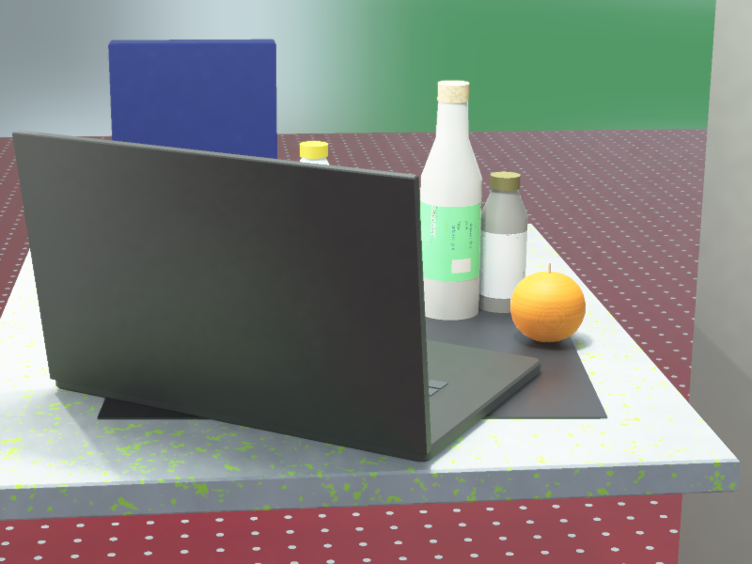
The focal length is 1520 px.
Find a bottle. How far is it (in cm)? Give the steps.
Location: (502, 242)
Edges: (501, 312), (505, 172)
Size in pixels = sqrt((505 - 501)^2 + (312 - 172)^2) = 140 px
True size ≈ 14.1 cm
Depth = focal length * true size / size in pixels = 1520 * 14.1 / 140 = 153.1 cm
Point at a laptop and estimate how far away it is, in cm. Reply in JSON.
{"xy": [248, 294], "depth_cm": 117.4}
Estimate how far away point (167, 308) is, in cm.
121.7
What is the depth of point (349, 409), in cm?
117.1
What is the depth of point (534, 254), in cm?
176.4
